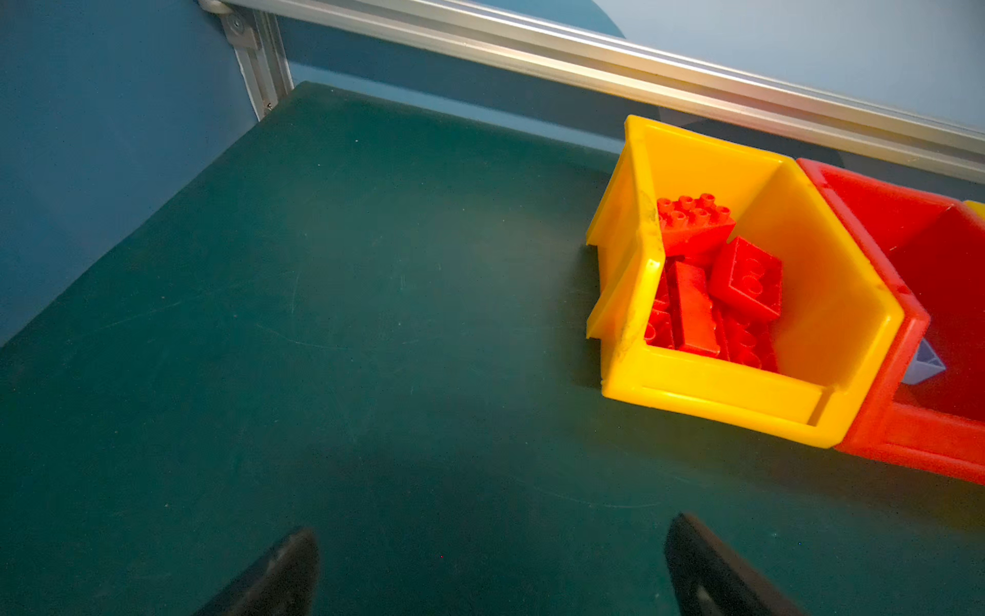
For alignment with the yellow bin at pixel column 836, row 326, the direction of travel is right.
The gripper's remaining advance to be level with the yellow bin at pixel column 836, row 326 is 0.093 m.
